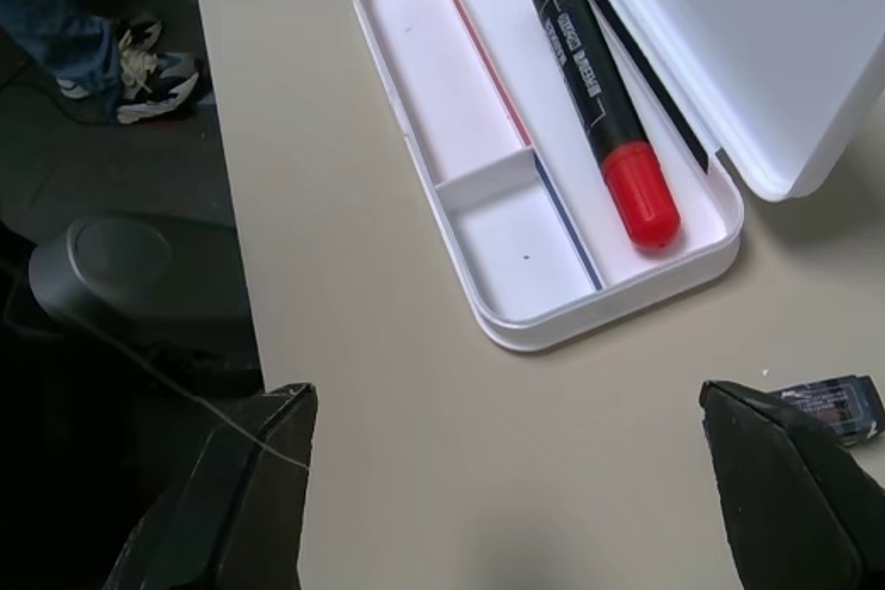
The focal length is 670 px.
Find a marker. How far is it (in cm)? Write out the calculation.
Location: (617, 138)
Edge pixels: (580, 116), (629, 95)
Span in pixels = sqrt((629 - 580)^2 + (116 - 95)^2) = 53 px
True span ≈ 1.7 cm
Distance = focal length * true span / span in pixels = 670 * 1.7 / 53 = 21.5 cm
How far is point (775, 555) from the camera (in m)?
0.095
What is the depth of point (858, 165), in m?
0.212
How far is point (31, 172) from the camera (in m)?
1.401
